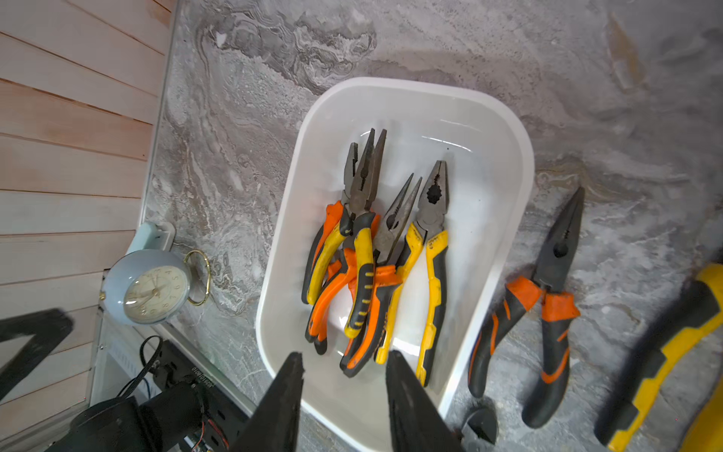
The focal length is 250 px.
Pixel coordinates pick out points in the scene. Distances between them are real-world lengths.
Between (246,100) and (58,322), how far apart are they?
0.27m

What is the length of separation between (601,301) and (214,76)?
0.47m

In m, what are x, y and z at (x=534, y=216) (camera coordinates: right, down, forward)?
(0.143, -0.005, 0.194)

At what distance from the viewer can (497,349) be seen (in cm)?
20.9

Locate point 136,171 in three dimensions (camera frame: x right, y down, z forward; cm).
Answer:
(-39.0, -8.8, 46.6)

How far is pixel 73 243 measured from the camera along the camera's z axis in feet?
1.40

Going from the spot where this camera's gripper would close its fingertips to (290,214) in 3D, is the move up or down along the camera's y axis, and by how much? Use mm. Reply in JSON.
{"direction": "up", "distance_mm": 57}

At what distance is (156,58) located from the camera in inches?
16.81

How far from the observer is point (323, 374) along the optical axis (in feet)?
0.77

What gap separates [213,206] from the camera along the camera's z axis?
1.158ft

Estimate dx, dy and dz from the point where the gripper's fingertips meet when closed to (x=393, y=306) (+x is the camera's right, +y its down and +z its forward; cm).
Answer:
(4.0, 1.9, 13.2)

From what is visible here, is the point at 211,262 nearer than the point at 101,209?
Yes

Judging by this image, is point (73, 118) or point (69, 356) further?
point (69, 356)

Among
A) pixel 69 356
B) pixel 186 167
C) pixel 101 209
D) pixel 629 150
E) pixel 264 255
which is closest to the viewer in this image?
pixel 629 150

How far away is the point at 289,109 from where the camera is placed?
293 mm

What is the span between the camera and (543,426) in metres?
0.20

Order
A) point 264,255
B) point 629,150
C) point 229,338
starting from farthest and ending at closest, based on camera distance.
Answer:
point 229,338 → point 264,255 → point 629,150

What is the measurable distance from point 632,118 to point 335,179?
22.0 cm

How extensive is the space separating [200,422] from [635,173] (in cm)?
51.3

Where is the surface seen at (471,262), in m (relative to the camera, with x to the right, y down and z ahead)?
(0.102, 0.031, 0.210)

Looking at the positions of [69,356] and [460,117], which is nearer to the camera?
[460,117]

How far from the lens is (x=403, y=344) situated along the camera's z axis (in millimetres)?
238

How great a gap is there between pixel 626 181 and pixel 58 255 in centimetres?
71.3

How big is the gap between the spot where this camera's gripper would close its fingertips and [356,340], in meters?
0.13

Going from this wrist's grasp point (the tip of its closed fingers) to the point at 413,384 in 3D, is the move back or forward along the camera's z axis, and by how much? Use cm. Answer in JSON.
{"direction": "back", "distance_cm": 1.9}

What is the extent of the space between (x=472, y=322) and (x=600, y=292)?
10.5 cm

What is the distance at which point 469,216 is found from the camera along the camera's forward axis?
0.698ft
